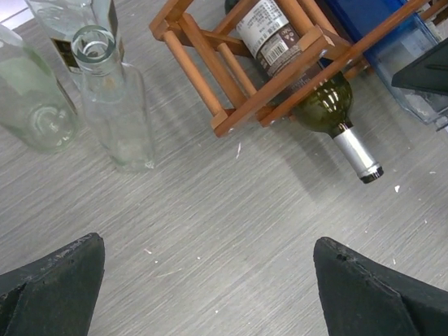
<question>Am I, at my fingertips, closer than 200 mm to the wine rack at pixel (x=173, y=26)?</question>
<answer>nope</answer>
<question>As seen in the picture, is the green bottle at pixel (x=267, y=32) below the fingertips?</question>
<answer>nope</answer>
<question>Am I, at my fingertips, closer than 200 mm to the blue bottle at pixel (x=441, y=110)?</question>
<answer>nope</answer>
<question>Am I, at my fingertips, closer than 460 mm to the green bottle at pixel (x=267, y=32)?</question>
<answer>yep</answer>
